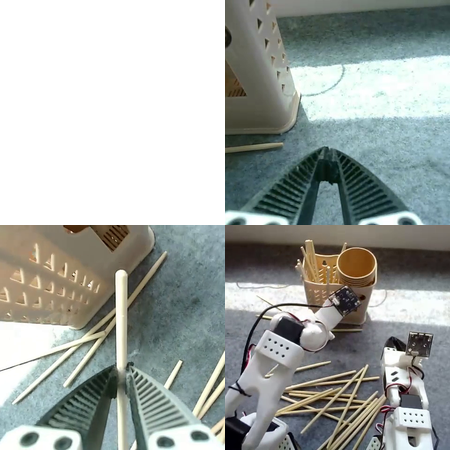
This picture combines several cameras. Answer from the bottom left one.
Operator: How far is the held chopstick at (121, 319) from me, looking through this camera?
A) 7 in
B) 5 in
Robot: B
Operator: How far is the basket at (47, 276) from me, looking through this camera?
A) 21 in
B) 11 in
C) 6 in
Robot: C
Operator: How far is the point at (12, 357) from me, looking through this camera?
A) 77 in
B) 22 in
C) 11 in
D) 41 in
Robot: C
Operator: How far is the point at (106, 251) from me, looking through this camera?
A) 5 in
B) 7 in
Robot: B
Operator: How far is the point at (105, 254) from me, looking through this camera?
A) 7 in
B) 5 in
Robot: A
